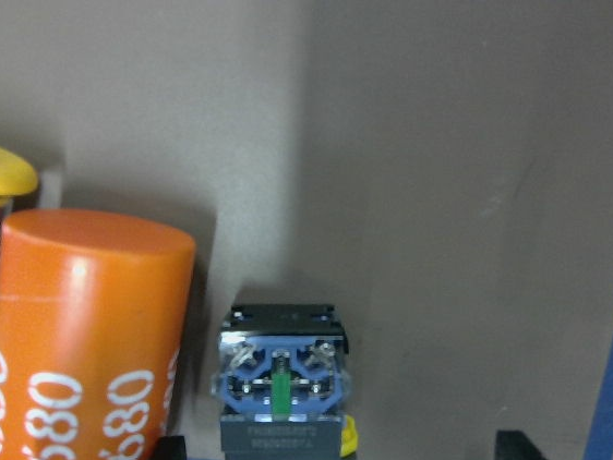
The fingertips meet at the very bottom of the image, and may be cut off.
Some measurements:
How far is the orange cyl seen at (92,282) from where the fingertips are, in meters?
The fingertips are 0.092 m from the orange cyl seen at (92,282).
